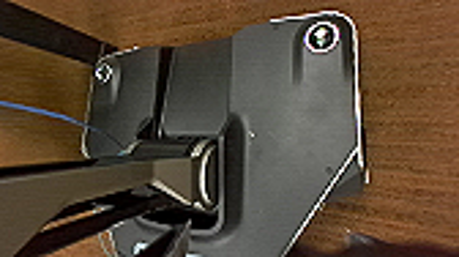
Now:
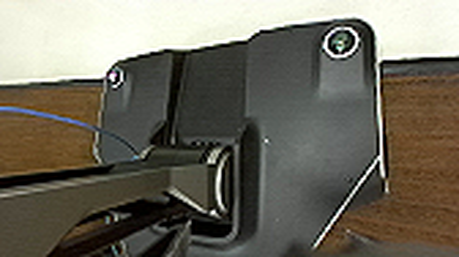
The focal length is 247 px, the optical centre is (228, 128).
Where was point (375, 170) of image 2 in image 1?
[353, 161]
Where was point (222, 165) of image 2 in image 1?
[206, 158]
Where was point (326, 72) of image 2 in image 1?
[307, 66]
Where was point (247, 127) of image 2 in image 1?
[231, 121]
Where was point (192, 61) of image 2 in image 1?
[179, 57]
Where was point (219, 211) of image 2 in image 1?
[204, 203]
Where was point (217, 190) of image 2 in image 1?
[201, 182]
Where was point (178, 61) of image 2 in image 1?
[165, 58]
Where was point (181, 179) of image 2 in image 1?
[165, 171]
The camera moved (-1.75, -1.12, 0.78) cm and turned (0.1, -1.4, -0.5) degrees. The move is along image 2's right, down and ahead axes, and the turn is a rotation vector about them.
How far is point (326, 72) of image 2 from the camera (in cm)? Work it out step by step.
Same point in image 1: (307, 66)
Lens distortion: small
Corrected for the turn = (307, 66) rotated by (-0.1, 1.4, 0.5) degrees = (314, 67)
Shift in x = 314 - 326 = -12 px
Pixels from centre = 314 - 228 = 86 px
Depth = (focal length · move right - pixels from centre · move ahead) / shift = (247 · (-1.75) - 86 · 0.78) / (-12) = (-432.25 - 67.08) / (-12) = -499.33 / (-12) = 41.6 cm
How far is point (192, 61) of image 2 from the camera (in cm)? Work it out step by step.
Same point in image 1: (179, 57)
Lens distortion: small
Corrected for the turn = (179, 57) rotated by (-0.1, 1.4, 0.5) degrees = (186, 57)
Shift in x = 186 - 192 = -6 px, too small to triangulate
Depth ≈ 61.0 cm
